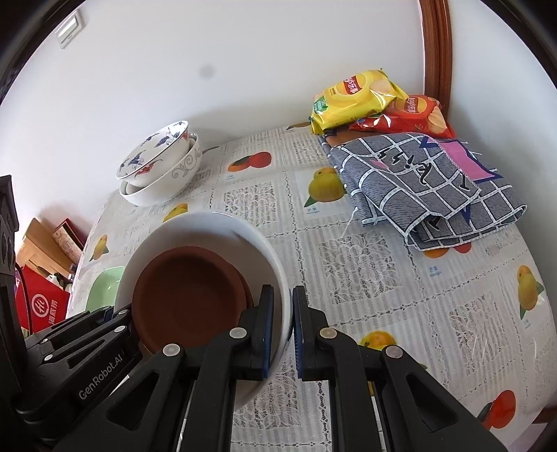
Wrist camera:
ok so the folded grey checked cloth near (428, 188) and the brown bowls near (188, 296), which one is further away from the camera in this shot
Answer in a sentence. Comparing the folded grey checked cloth near (428, 188) with the brown bowls near (188, 296), the object at greater depth is the folded grey checked cloth.
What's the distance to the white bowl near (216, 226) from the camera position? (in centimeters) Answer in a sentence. In this image, the depth of the white bowl near (216, 226) is roughly 13.2 centimeters.
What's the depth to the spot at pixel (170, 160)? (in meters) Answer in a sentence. The spot at pixel (170, 160) has a depth from the camera of 0.321 meters.
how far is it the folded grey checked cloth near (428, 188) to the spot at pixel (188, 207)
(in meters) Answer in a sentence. The actual distance between the folded grey checked cloth near (428, 188) and the spot at pixel (188, 207) is close to 0.364 meters.
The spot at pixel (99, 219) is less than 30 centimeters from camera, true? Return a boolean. False
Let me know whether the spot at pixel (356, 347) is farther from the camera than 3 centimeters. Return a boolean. True
